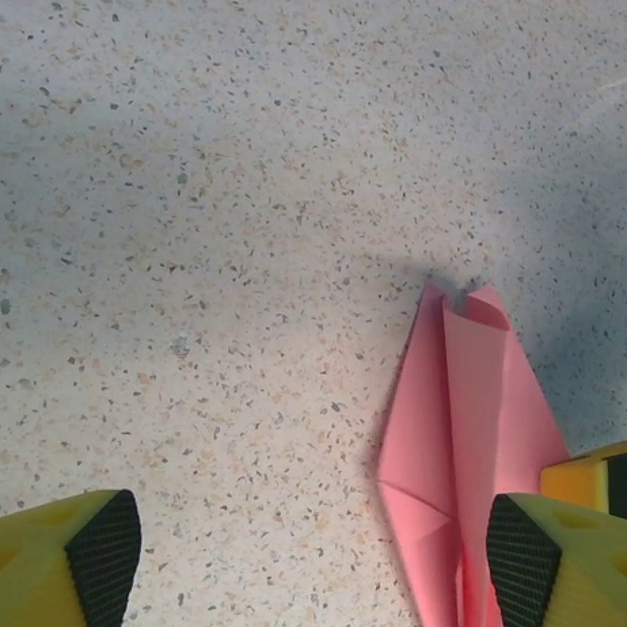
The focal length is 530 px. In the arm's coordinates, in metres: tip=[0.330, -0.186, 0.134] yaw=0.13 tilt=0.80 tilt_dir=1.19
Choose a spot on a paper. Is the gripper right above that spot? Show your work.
Paper: at (472, 434)
Going straight down, the gripper lands at: (171, 472)
Gap right in the picture ≈ 0.134 m
Gap up in the picture ≈ 0.015 m
Picture right, in the arm's axes = (cos(yaw), sin(yaw)) = (cos(0.13), sin(0.13)) = (0.992, 0.130)
Picture up, in the arm's axes = (-sin(yaw), cos(yaw)) = (-0.130, 0.992)
Move = gap right × picture right + gap up × picture up = 0.134 × (0.992, 0.130) + 0.015 × (-0.130, 0.992) = (0.131, 0.032) m
Goal = tip + move = (0.330, -0.186) + (0.131, 0.032) = (0.461, -0.154) m
Distance to move = √(0.131² + 0.032²) = 0.135 m
Lined up (within 0.02 m)? 0.135 ≥ 0.02, so no
